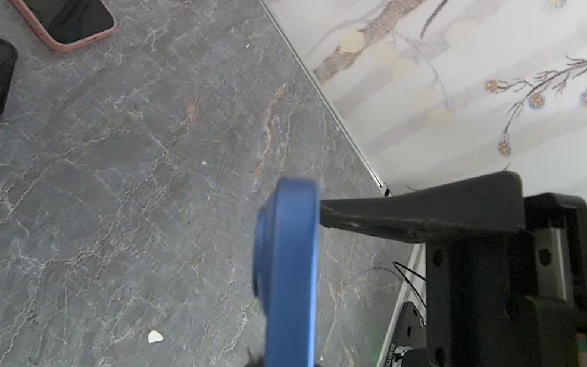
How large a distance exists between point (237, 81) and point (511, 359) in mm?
422

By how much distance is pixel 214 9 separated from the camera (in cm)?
51.5

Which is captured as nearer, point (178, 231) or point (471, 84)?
point (178, 231)

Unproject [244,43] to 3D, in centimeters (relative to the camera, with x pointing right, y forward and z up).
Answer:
(-6.7, 53.7, 18.3)

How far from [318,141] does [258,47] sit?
0.152m

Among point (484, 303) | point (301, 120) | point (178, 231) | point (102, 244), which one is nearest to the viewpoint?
point (484, 303)

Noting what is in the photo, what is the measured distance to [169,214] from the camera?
0.366m

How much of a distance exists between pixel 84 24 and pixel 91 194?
6.05 inches

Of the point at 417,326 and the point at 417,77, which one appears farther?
the point at 417,77

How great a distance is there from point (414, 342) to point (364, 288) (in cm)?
10.0

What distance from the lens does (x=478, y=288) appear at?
0.570 feet

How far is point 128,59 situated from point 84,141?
0.104 meters

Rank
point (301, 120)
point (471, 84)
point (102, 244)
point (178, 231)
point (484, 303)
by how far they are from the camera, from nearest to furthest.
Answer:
1. point (484, 303)
2. point (102, 244)
3. point (178, 231)
4. point (301, 120)
5. point (471, 84)

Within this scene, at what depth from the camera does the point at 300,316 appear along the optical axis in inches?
2.48

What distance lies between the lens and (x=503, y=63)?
59.0 cm

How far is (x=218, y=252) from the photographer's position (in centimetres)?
39.2

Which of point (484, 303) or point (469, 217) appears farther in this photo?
point (484, 303)

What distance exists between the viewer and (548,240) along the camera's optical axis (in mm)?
151

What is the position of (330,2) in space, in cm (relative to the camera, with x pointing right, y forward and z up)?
(6.1, 65.0, 28.4)

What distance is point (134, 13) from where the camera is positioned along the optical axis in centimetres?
41.5

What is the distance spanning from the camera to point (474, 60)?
604 mm

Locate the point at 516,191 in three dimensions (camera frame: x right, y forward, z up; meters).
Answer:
(0.078, 0.144, -0.002)

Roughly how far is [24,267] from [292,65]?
1.448 ft
